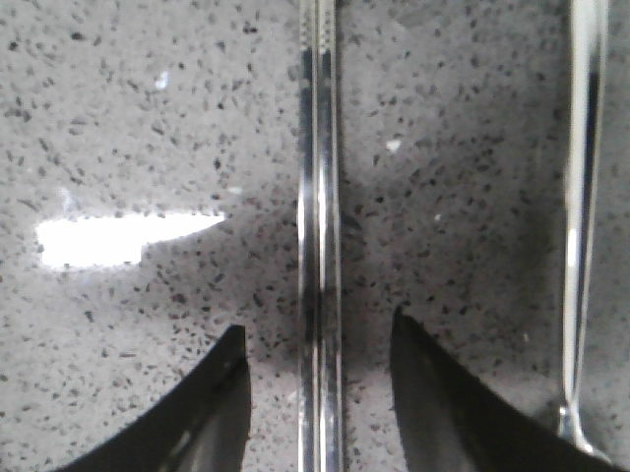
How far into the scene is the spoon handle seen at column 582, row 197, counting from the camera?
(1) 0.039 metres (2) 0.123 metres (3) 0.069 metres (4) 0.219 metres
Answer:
(2) 0.123 metres
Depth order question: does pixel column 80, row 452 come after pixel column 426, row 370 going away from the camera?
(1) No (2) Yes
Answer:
(2) Yes
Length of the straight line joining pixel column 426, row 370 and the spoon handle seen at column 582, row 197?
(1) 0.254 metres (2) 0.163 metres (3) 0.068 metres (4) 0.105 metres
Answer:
(3) 0.068 metres
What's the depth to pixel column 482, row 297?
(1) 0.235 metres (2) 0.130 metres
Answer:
(2) 0.130 metres
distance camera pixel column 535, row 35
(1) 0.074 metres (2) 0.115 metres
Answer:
(2) 0.115 metres
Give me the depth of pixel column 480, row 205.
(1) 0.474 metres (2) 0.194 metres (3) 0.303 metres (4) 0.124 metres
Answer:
(4) 0.124 metres
